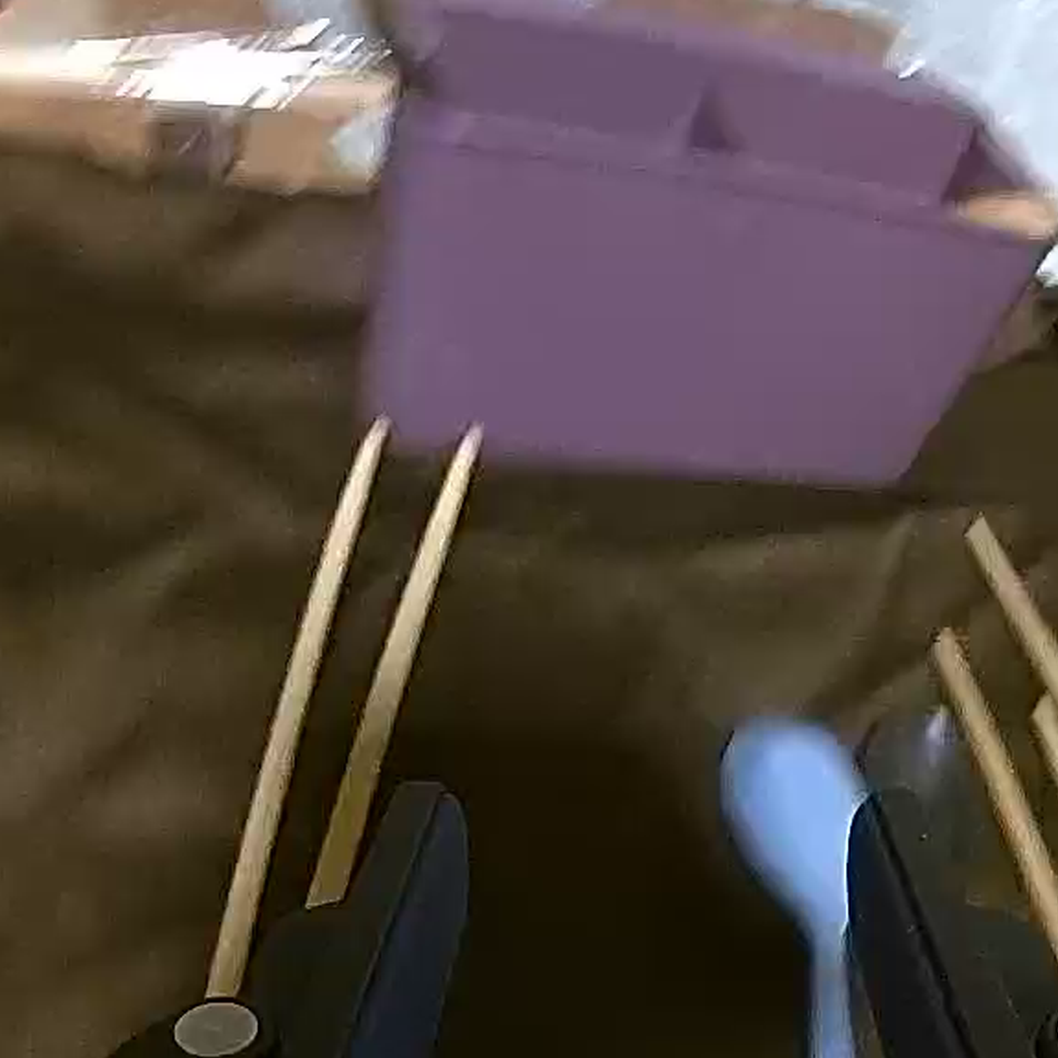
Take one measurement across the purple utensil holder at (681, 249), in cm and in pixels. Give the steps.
Actual size ≈ 13.5 cm
Edge pixels: (682, 472), (741, 36)
Apparent size = √((741 − 682)² + (472 − 36)²) = 440 px
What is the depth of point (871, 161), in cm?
35.1
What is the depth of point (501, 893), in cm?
22.8
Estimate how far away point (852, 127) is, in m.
0.343
